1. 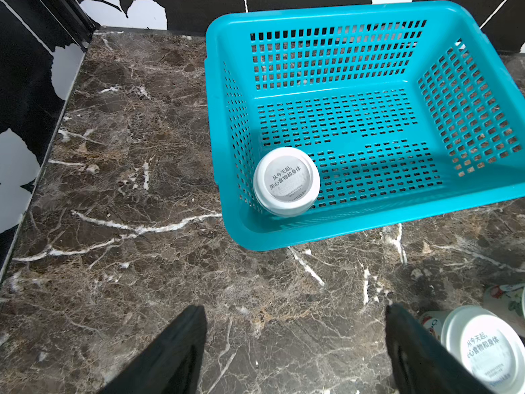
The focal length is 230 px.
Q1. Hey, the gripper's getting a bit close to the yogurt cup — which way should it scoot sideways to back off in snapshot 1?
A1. left

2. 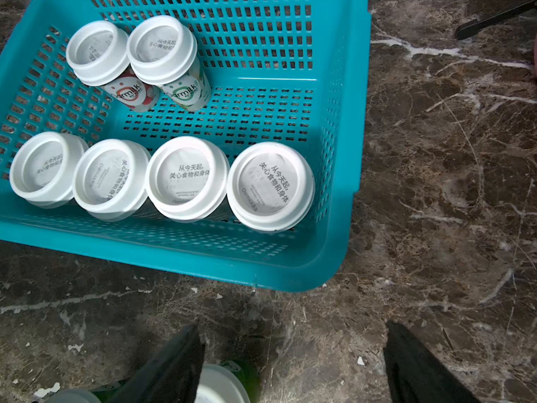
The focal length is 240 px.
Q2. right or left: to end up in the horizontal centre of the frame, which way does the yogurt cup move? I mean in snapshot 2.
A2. right

